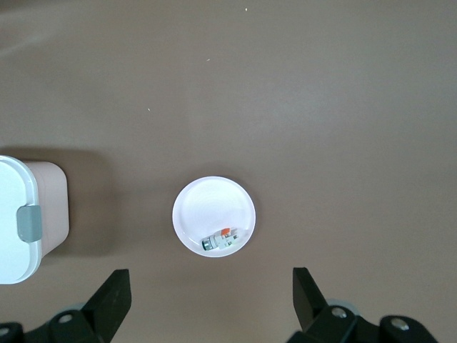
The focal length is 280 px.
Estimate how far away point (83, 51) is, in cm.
59.7
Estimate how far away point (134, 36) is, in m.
0.59
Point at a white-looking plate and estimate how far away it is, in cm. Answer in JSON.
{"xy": [213, 204], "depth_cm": 61.7}
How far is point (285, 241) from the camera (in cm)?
63.0
